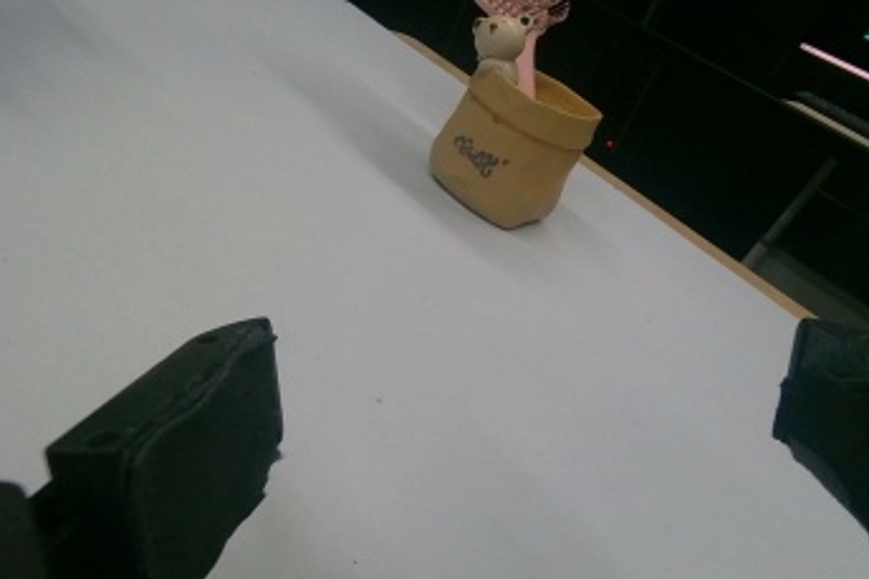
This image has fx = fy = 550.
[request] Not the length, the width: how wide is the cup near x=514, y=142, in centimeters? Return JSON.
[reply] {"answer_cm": 7.5}
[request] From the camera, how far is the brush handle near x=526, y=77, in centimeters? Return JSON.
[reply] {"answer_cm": 32.2}
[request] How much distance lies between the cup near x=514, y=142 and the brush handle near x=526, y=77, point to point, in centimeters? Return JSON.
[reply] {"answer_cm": 4.9}
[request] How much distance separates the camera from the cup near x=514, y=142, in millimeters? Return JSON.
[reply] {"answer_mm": 303}
